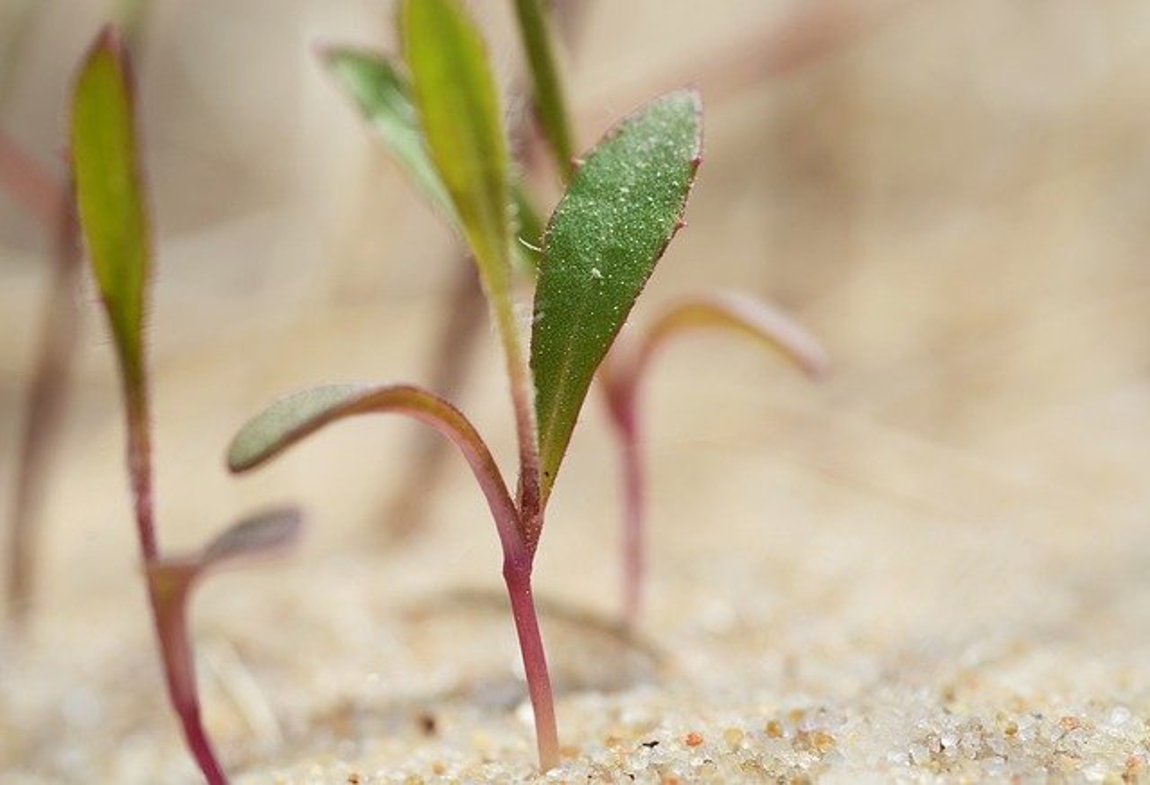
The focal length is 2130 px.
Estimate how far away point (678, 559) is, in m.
0.110
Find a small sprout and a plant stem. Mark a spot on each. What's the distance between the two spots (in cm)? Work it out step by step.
Small sprout: pixel (635, 370), depth ≈ 9.0 cm
Plant stem: pixel (160, 604), depth ≈ 7.6 cm
Difference across the image ≈ 1.9 cm
Depth difference = 9.0 - 7.6 = 1.4 cm
Distance = sqrt(difference across the image^2 + depth difference^2) = sqrt(1.9^2 + 1.4^2) = 2.4 cm
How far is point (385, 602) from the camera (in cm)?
10.4
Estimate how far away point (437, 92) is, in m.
0.072
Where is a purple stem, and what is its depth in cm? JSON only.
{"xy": [631, 475], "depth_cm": 9.2}
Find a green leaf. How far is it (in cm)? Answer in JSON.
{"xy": [606, 255], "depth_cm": 7.1}
